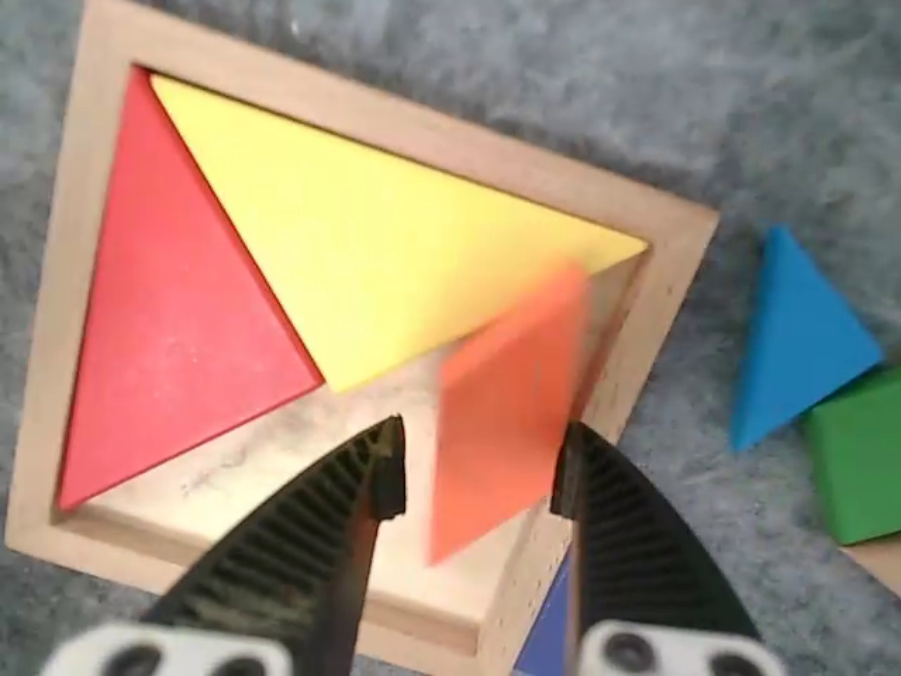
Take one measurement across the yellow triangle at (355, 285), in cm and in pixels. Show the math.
Actual size ≈ 4.7 cm
Edges: (324, 378), (399, 158)
Apparent size = √((399 - 324)² + (378 - 158)²) = 232 px
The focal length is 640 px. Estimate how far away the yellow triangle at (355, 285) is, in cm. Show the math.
Depth = focal length · actual size / apparent size = 640 · 4.7 / 232 = 13.0 cm
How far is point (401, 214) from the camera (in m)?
0.12
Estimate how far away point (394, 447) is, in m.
0.11
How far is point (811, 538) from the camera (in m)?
0.15
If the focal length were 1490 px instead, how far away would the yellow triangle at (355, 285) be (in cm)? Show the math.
Depth = focal length · actual size / apparent size = 1490 · 4.7 / 232 = 30.2 cm
